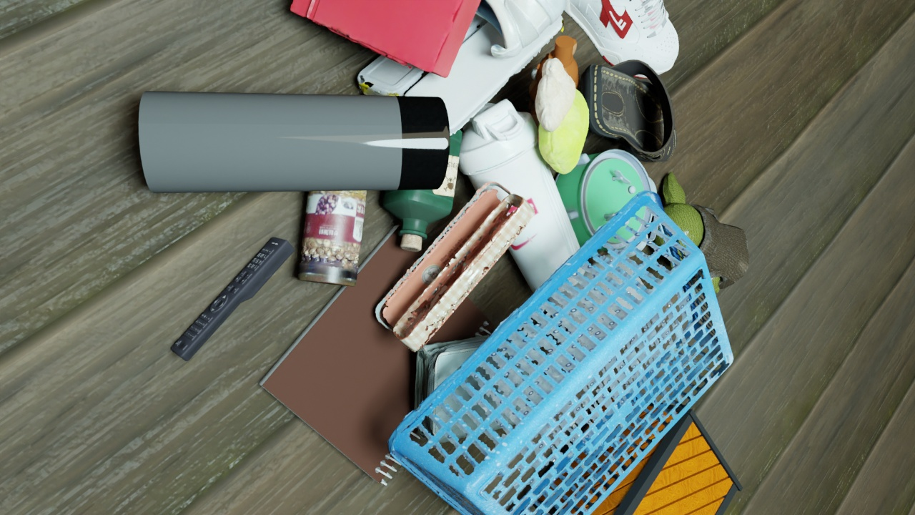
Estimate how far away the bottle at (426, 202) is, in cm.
66.9
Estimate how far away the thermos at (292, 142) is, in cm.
56.0
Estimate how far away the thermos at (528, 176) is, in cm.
72.8
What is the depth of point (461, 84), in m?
0.66
